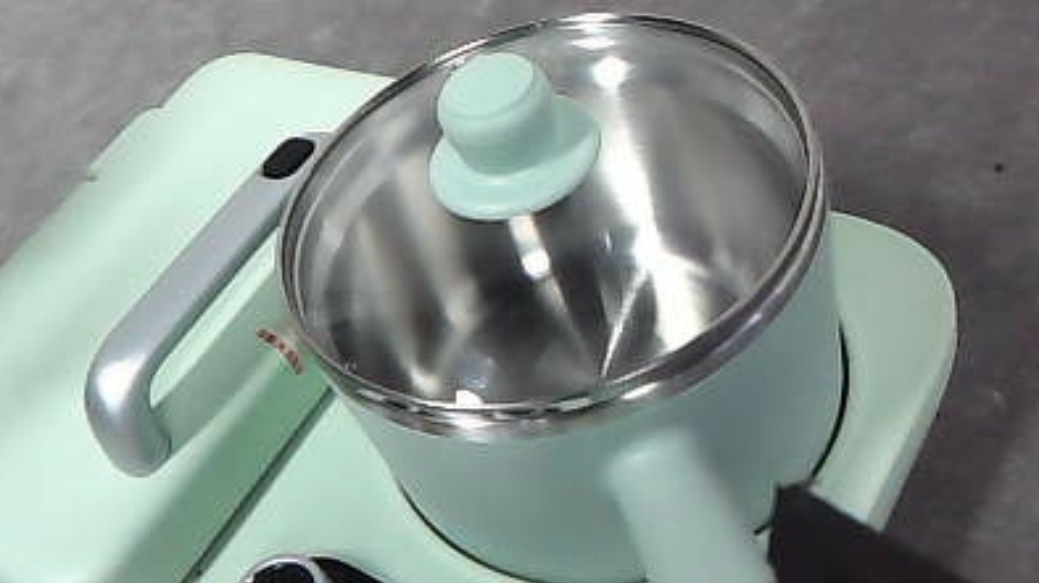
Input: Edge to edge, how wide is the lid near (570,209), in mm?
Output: I'd estimate 156 mm.
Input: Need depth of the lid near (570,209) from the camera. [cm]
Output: Looks like 32.8 cm.
